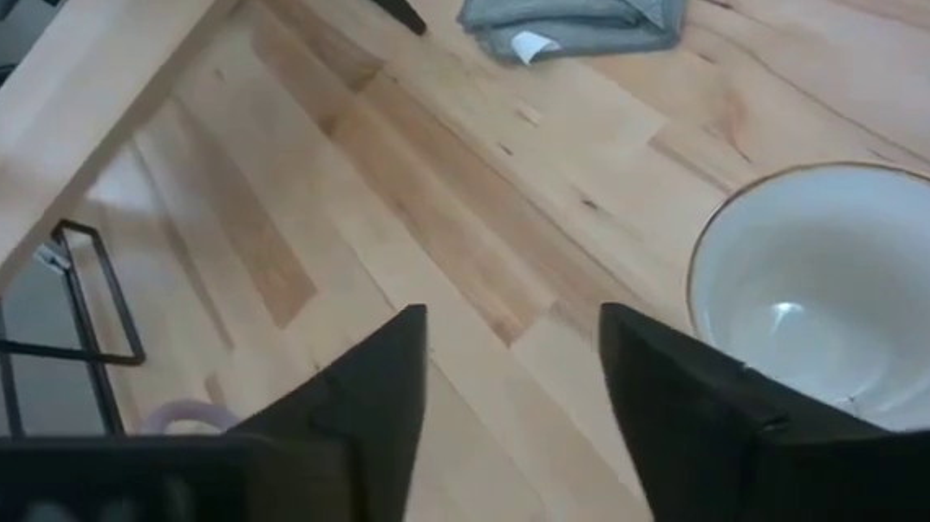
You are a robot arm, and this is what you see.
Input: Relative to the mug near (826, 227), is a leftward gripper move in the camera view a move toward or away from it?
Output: Away from
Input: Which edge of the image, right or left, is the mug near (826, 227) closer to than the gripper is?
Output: Right
